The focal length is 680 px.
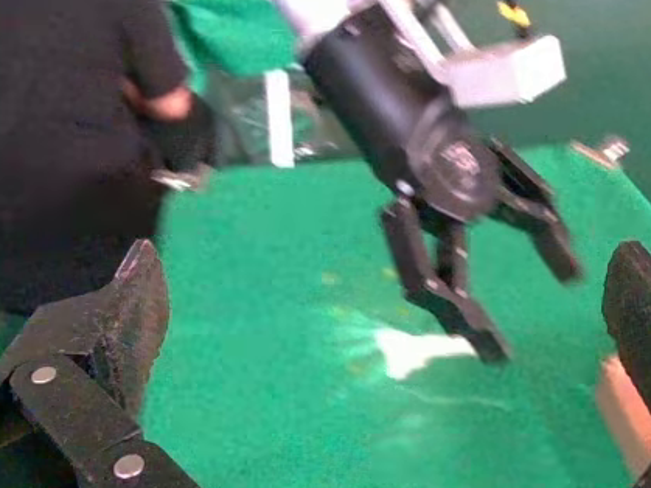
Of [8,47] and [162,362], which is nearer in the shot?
[162,362]

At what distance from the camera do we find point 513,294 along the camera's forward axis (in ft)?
2.32

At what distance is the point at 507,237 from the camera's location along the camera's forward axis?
784 millimetres

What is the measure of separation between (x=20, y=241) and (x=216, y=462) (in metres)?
0.66

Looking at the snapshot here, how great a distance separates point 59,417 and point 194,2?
169.9cm

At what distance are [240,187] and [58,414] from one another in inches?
31.21

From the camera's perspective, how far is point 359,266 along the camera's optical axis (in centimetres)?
75.1

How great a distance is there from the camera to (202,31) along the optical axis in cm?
169.1

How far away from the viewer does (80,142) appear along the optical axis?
1.01 meters

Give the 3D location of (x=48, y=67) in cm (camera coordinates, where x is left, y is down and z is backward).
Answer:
(39.2, -25.1, -95.7)

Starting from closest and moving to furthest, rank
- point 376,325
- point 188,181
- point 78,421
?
1. point 78,421
2. point 376,325
3. point 188,181

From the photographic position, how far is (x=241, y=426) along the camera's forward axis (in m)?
0.59

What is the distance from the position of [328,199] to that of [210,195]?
5.94 inches

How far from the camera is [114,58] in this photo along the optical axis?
1009 millimetres

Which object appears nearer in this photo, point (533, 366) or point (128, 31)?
point (533, 366)

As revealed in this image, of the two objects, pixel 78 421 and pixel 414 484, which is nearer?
pixel 78 421

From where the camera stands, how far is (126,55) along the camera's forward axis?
1031 mm

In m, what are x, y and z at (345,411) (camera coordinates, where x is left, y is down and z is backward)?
(-0.018, 0.145, -0.596)

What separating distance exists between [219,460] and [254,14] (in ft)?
4.41

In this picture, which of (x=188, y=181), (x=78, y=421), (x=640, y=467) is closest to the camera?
(x=78, y=421)

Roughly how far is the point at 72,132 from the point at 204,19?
0.78 metres

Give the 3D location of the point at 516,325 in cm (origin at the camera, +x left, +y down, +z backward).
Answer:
(-19.0, 8.1, -67.2)

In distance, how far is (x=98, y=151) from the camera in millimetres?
1037
